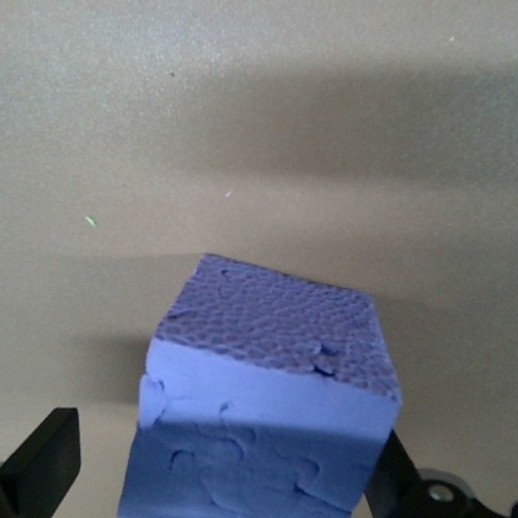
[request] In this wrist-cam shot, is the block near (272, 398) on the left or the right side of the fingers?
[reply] right
